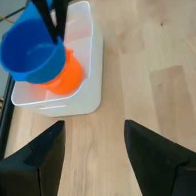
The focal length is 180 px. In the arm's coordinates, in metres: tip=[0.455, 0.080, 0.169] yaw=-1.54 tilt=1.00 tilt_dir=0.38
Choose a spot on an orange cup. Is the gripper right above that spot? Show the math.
Orange cup: at (67, 78)
Spot straight below the gripper: (149, 171)
Gap right in the image ≈ -0.096 m
Gap up in the image ≈ 0.149 m
Image right, in the arm's axes = (cos(yaw), sin(yaw)) = (cos(-1.54), sin(-1.54)) = (0.031, -1.000)
Image up, in the arm's axes = (-sin(yaw), cos(yaw)) = (1.000, 0.031)
Move = gap right × image right + gap up × image up = -0.096 × (0.031, -1.000) + 0.149 × (1.000, 0.031) = (0.146, 0.101) m
Target = tip + move = (0.455, 0.080) + (0.146, 0.101) = (0.601, 0.181) m
Length of the move = √(0.146² + 0.101²) = 0.178 m
Lined up (within 0.02 m)? 0.178 ≥ 0.02, so no
